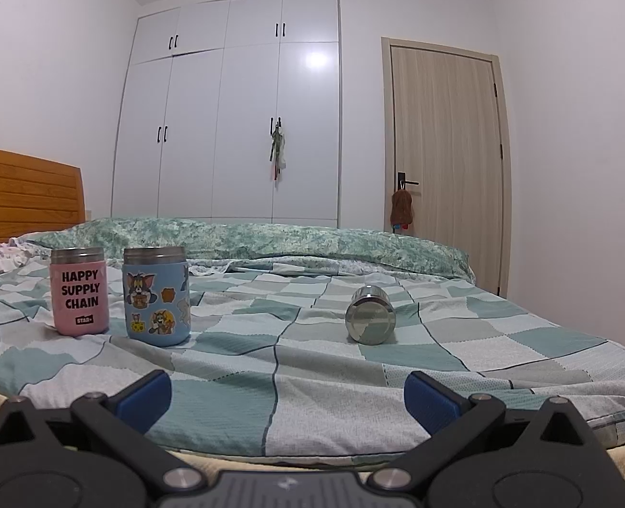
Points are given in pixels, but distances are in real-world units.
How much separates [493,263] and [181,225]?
201.2cm

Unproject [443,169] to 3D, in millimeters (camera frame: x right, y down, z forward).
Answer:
(891, -588, 2281)

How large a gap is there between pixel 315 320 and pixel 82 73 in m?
2.491

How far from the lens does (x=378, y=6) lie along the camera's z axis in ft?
7.371

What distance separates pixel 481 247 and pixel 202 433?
2.434 metres

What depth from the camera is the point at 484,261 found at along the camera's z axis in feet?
7.470

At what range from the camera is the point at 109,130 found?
2.324 metres

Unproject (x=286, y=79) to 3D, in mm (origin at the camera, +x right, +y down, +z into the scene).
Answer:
(-165, -1239, 2320)

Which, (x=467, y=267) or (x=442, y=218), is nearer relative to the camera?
(x=467, y=267)

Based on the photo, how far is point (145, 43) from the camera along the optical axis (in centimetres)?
237.6

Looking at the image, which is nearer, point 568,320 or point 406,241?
point 406,241

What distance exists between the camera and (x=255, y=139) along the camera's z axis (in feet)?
7.714

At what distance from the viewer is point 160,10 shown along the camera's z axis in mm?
2356

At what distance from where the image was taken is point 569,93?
144.1cm

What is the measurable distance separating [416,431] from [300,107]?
95.09 inches

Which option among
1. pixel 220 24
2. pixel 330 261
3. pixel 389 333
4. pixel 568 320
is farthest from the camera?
pixel 220 24

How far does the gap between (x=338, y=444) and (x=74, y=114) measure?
2.571 m

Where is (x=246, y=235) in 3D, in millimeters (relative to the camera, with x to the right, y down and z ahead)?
(-230, -64, 1229)

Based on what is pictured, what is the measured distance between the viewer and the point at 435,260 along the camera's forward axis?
1.157 metres

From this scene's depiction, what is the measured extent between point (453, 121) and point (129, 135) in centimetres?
240.4

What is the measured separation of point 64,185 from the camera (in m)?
1.815

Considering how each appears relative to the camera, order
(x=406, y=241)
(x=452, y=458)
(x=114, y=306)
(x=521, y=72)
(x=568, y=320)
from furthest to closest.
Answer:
(x=521, y=72) → (x=568, y=320) → (x=406, y=241) → (x=114, y=306) → (x=452, y=458)
